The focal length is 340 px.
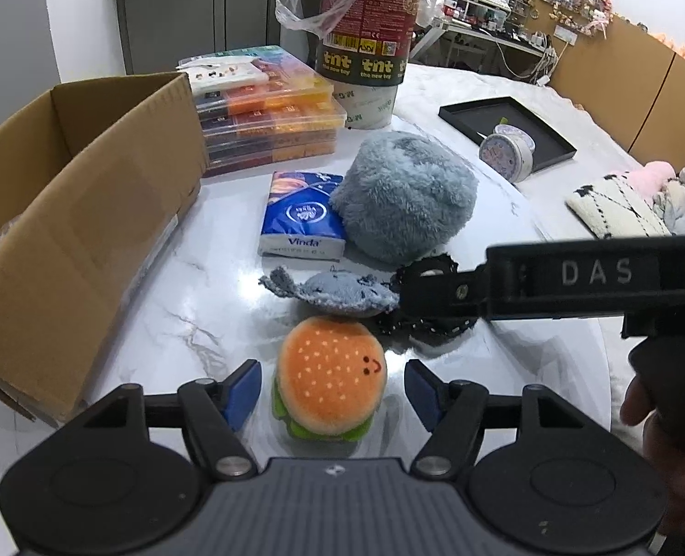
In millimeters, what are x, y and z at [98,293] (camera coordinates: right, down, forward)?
(-116, 7, 132)

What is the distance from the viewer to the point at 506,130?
0.849 metres

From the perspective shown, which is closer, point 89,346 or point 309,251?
point 89,346

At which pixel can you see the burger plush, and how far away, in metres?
[331, 382], 0.128 metres

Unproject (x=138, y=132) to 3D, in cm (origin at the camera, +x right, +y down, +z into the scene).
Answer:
(-10.3, -7.5, 14.1)

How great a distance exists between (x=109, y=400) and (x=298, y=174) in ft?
0.654

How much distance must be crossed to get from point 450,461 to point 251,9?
182.8 cm

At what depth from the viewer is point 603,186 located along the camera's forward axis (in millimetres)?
788

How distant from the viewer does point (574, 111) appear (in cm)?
140.1

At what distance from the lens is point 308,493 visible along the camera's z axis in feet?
0.168

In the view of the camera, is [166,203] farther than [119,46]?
No

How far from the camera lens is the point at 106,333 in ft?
0.462

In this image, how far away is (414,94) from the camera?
1.043 meters

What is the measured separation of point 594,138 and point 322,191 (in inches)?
66.44

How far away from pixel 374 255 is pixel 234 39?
170.1 centimetres

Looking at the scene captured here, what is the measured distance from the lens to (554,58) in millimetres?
1451

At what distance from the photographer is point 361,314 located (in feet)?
0.503

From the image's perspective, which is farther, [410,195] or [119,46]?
[119,46]
